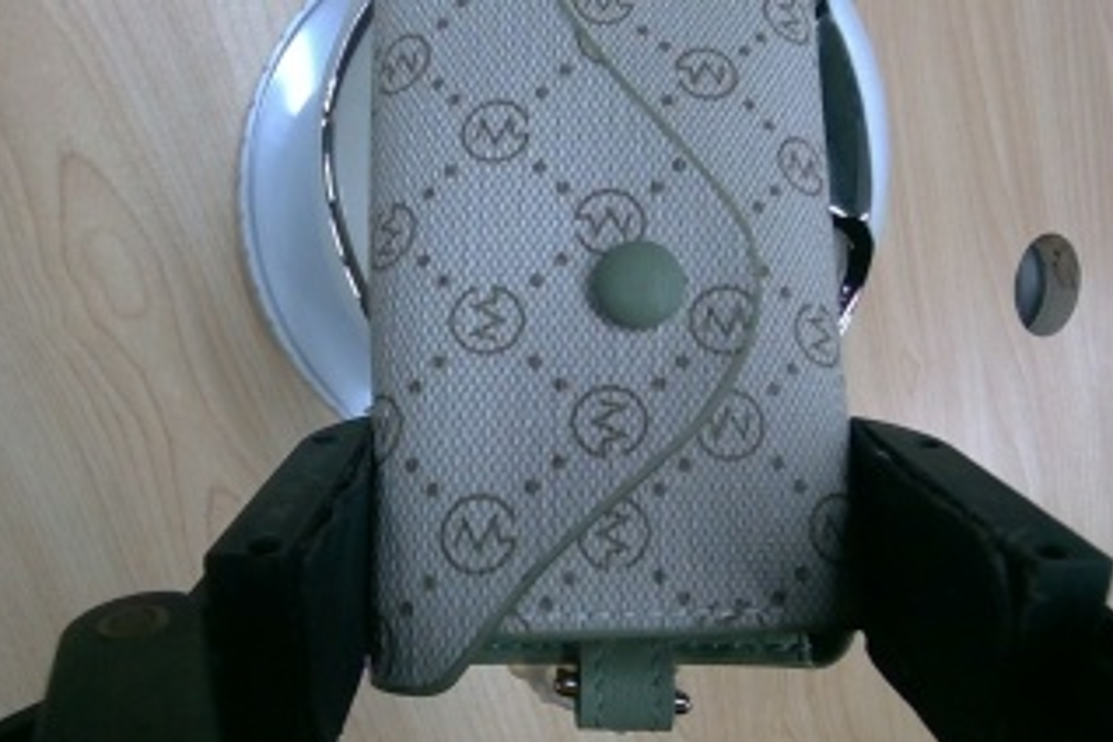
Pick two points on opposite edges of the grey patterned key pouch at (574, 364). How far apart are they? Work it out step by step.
True span ≈ 5.3 cm
Edges: (376, 366), (838, 362)
Span in pixels = √((838 - 376)² + (366 - 362)²) = 462 px
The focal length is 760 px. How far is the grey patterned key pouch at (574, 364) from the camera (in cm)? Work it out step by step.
Depth = focal length × true span / span in pixels = 760 × 5.3 / 462 = 8.7 cm
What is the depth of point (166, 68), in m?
0.205
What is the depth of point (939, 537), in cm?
7.5
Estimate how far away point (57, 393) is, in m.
0.205
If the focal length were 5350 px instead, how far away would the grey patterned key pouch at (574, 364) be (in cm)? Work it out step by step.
Depth = focal length × true span / span in pixels = 5350 × 5.3 / 462 = 61.4 cm
